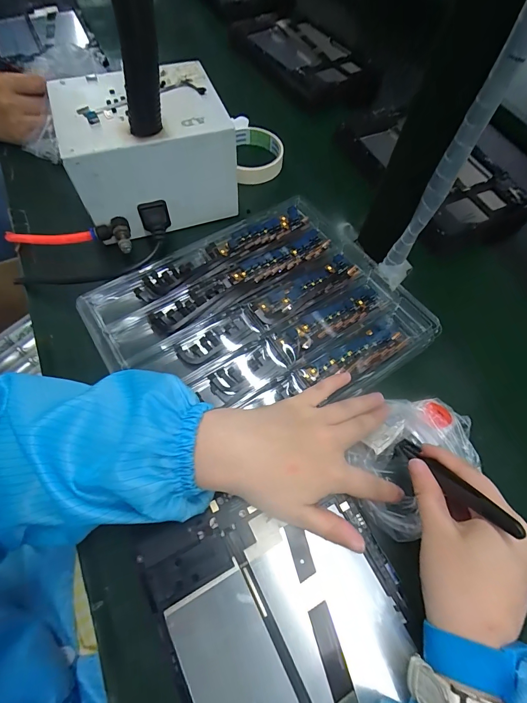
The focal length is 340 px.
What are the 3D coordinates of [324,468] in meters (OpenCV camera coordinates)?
(0.041, 0.080, 0.232)

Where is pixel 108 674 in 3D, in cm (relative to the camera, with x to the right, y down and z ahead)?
(-10.1, 21.1, 22.3)

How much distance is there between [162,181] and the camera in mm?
339

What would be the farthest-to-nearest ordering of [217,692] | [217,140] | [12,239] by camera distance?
1. [12,239]
2. [217,140]
3. [217,692]

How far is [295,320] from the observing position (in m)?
0.331

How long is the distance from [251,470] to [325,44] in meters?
0.722

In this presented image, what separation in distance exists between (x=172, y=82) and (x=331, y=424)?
378 millimetres

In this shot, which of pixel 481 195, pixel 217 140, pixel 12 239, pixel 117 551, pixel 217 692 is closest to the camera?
pixel 217 692

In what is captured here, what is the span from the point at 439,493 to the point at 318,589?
0.339 ft

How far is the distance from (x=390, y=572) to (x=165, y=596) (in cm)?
15.0

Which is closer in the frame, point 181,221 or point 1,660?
point 1,660

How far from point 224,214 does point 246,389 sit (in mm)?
216

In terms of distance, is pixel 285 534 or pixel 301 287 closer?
pixel 285 534

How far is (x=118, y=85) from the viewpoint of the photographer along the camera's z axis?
0.333 meters

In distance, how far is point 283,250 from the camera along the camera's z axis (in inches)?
14.33

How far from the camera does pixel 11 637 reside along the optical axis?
0.258m

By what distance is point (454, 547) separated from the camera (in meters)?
0.207

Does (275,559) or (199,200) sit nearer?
(275,559)

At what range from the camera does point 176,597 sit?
22.0cm

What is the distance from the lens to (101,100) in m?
0.330

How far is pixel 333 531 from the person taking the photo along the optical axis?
0.226 meters

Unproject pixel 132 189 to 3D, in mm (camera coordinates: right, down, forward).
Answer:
(-129, -159, 335)

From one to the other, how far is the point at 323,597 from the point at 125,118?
0.427 meters
